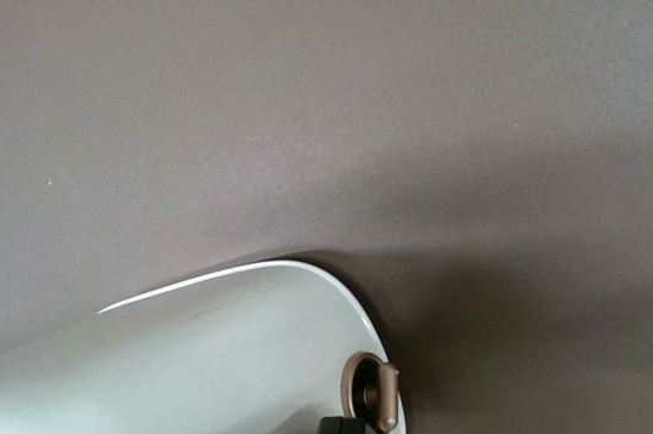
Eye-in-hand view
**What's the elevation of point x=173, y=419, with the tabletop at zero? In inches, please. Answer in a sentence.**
Point x=173, y=419 is 4.7 inches above the tabletop.

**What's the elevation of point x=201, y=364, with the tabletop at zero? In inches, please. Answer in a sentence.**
Measured up from the tabletop, point x=201, y=364 is at 3.9 inches.

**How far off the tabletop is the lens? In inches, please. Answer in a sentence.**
The lens's height over the tabletop is 8.0 inches.

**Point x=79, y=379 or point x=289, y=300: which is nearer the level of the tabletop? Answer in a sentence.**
The one that's lower is point x=289, y=300.

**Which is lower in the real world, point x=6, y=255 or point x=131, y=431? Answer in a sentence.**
The one that's lower is point x=6, y=255.

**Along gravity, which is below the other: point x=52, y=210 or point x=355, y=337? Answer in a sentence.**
The one that's lower is point x=52, y=210.

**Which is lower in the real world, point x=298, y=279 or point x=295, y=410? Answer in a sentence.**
The one that's lower is point x=298, y=279.

